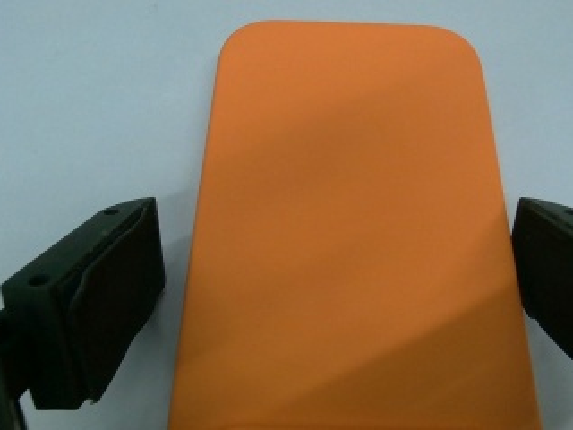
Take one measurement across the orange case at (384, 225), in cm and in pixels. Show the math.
Actual size ≈ 6.8 cm
Edges: (196, 225), (505, 225)
Apparent size = 505 - 196 = 309 px
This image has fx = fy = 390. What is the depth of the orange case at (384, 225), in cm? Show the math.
Depth = focal length · actual size / apparent size = 390 · 6.8 / 309 = 8.6 cm
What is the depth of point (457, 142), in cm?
9.3
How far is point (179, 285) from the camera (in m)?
0.098
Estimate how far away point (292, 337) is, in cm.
7.7
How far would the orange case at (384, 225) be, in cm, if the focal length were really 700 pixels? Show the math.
Depth = focal length · actual size / apparent size = 700 · 6.8 / 309 = 15.4 cm
